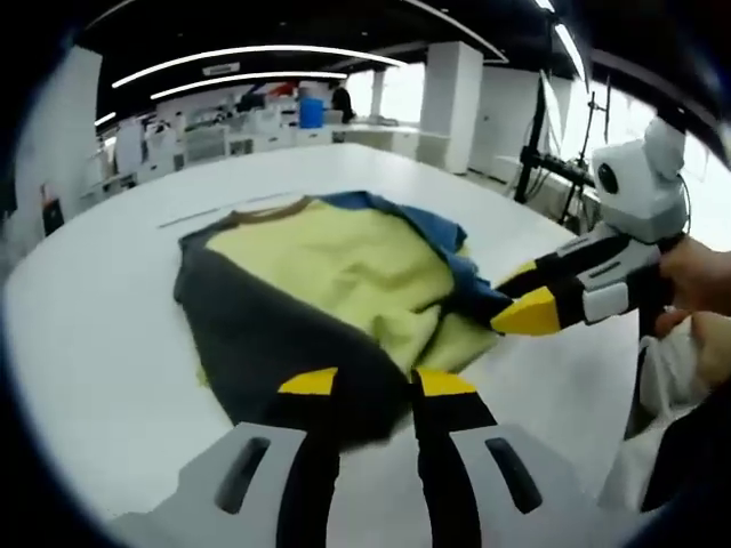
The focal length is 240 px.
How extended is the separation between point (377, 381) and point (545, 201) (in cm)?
203.5

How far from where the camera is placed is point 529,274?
16.5 cm

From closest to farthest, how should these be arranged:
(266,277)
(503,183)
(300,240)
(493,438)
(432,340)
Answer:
(493,438) → (432,340) → (266,277) → (300,240) → (503,183)

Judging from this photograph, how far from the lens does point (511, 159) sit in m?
1.744

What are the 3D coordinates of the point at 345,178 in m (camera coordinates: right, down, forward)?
(-0.065, -0.195, 0.500)

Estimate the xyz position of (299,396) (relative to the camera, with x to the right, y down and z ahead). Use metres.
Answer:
(-0.029, 0.049, 0.080)

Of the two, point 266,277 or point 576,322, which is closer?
point 576,322

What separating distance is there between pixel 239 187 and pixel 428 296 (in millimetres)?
460

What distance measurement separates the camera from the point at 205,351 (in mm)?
127

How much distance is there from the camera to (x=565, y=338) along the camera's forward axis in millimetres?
171

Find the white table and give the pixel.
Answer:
(103,343)

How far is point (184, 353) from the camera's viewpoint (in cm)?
13.2

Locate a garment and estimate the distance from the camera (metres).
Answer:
(331, 274), 0.219 metres

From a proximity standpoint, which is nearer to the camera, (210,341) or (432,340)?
(210,341)

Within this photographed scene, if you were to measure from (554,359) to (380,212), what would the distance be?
0.262 meters

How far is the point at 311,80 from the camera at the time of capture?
4720mm

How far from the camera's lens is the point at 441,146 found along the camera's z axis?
3564mm

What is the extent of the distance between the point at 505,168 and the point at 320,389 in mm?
4998

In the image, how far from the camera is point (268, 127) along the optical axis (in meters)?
1.817
